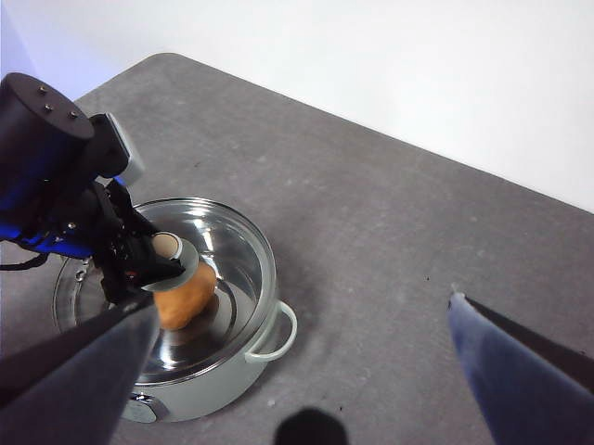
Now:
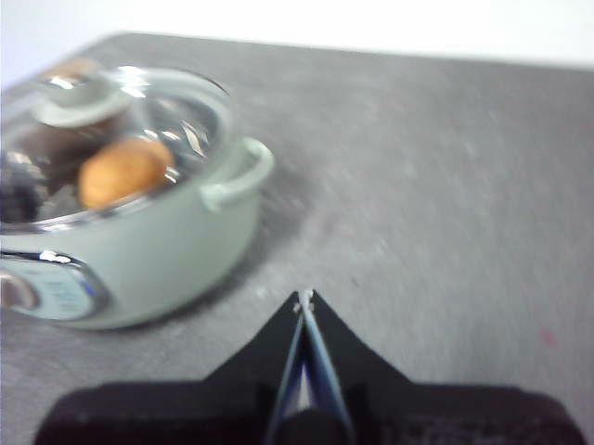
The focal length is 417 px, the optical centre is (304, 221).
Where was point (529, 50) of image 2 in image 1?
[529, 187]
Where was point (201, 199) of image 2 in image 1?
[245, 358]
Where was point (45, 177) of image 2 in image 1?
hidden
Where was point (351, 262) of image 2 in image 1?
[341, 388]
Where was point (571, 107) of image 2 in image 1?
[545, 262]
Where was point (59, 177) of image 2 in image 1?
hidden
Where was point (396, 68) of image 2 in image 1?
[413, 175]
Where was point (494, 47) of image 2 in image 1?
[500, 176]
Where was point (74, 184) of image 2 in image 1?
hidden
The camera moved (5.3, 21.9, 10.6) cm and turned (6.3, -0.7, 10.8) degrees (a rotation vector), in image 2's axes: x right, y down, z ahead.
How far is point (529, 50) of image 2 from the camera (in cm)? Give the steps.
Same point in image 1: (529, 187)
Lens distortion: small
Corrected for the turn = (529, 187) rotated by (-6.3, 0.7, -10.8) degrees = (528, 191)
Parallax in y = 191 − 50 = 141 px
Pixels from centre = 191 − 221 = -30 px
Depth = (focal length × move down − pixels from centre × move ahead) ÷ parallax = (417 × 21.9 − (-30) × 10.6) ÷ 141 = (9132.3 − (-318)) ÷ 141 = 9450.3 ÷ 141 = 67.0 cm
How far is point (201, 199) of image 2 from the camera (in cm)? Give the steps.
Same point in image 1: (245, 358)
Lens distortion: small
Corrected for the turn = (245, 358) rotated by (-6.3, 0.7, -10.8) degrees = (280, 419)
Parallax in y = 419 − 199 = 220 px
Pixels from centre = 419 − 221 = 198 px
Depth = (focal length × move down − pixels from centre × move ahead) ÷ parallax = (417 × 21.9 − 198 × 10.6) ÷ 220 = (9132.3 − 2098.8) ÷ 220 = 7033.5 ÷ 220 = 32.0 cm
